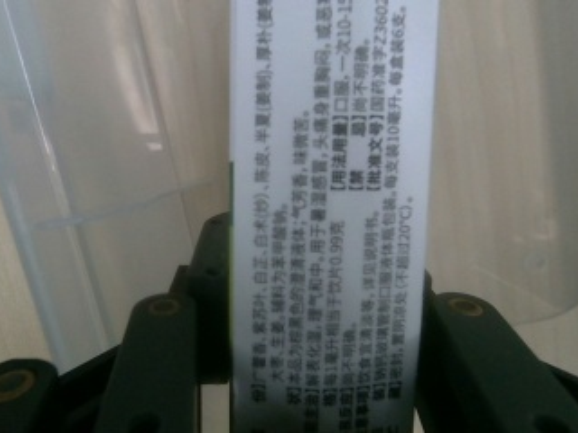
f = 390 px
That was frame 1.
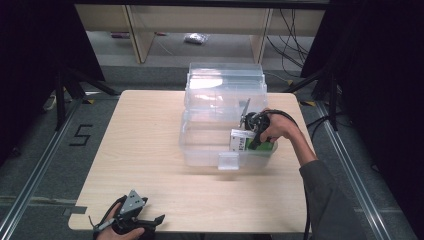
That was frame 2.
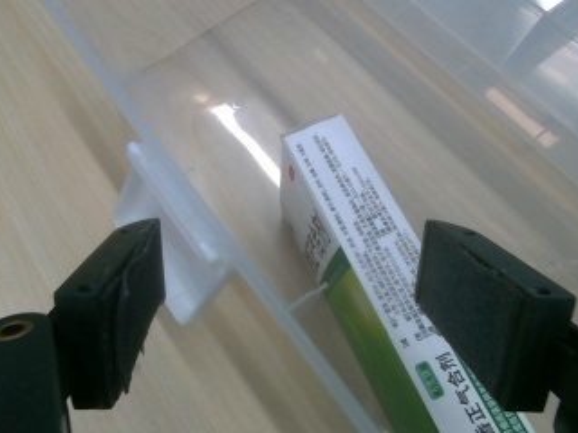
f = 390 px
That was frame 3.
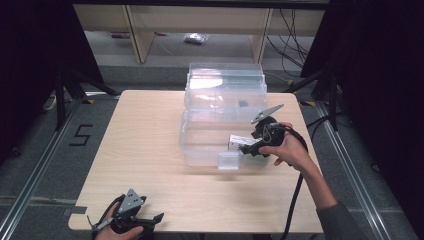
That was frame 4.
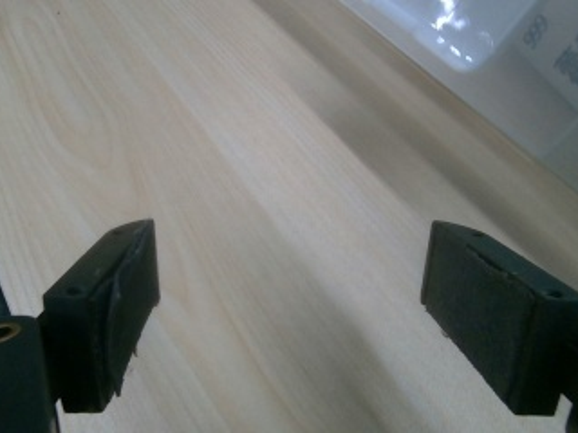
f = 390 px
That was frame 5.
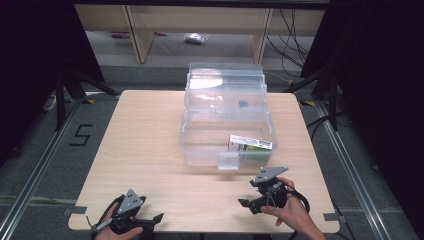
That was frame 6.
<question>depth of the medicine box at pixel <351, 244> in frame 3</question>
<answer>0.145 meters.</answer>
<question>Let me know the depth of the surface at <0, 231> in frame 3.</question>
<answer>0.241 meters.</answer>
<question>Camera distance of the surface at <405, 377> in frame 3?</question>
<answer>0.135 meters.</answer>
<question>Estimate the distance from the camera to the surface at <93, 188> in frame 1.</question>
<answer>0.169 meters.</answer>
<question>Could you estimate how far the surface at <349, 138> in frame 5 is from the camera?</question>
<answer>0.179 meters.</answer>
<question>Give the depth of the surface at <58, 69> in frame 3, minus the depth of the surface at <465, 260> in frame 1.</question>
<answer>0.097 meters.</answer>
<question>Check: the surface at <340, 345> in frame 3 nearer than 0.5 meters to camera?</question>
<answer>Yes.</answer>
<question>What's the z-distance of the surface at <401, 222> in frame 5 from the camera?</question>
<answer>0.163 meters.</answer>
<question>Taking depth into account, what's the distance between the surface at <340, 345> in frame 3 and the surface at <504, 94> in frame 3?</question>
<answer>0.205 meters.</answer>
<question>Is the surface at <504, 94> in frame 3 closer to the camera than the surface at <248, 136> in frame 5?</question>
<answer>No.</answer>
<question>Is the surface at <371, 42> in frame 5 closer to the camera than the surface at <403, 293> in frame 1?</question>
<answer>No.</answer>
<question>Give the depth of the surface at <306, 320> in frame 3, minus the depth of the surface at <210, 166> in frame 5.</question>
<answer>0.055 meters.</answer>
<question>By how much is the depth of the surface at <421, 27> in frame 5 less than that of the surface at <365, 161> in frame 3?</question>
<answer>0.026 meters.</answer>
